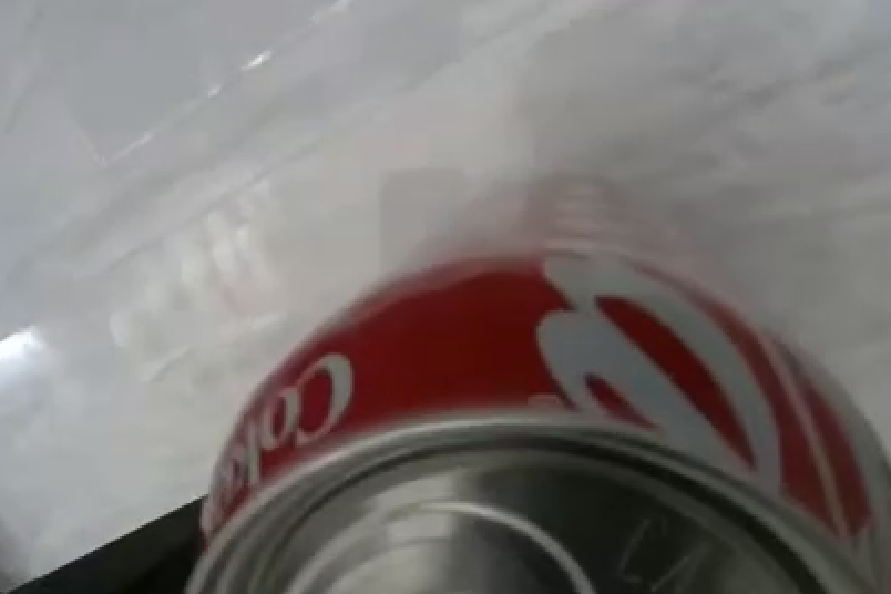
Determine the left-right offset of the can at <557, 579> from the fingertips.
0.1 inches right.
